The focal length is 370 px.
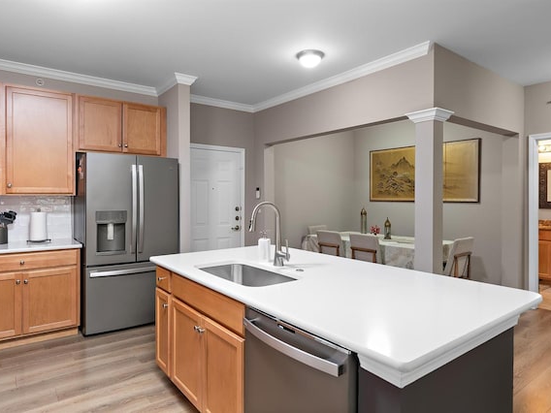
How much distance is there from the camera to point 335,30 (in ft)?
9.24

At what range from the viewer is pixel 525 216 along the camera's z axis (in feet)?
14.0

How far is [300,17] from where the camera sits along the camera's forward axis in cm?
262

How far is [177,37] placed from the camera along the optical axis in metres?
2.90

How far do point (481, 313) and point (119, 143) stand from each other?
3560 millimetres

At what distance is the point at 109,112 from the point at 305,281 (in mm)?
2968

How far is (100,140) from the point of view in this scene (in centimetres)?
368

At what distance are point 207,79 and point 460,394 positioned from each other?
356 centimetres

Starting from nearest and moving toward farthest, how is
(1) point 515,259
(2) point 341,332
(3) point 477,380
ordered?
(2) point 341,332
(3) point 477,380
(1) point 515,259

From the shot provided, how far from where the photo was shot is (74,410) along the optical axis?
2176 millimetres

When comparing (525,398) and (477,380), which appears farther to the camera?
(525,398)

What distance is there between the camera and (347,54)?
3274 millimetres

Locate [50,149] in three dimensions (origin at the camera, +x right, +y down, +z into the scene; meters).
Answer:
(-2.13, -0.54, 3.42)

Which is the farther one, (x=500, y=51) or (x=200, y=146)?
(x=200, y=146)

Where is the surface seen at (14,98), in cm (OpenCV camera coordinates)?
(-236, -98, 325)

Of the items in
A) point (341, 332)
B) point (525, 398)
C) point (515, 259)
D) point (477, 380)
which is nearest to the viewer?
point (341, 332)

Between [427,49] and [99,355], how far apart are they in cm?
367

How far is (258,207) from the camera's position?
2.28 metres

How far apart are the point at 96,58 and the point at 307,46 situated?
1903 millimetres

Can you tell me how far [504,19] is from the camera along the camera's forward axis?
2.69 metres

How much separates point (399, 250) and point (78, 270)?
3361 millimetres

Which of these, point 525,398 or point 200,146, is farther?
point 200,146

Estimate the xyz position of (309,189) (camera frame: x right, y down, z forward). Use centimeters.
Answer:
(55, -27, 590)
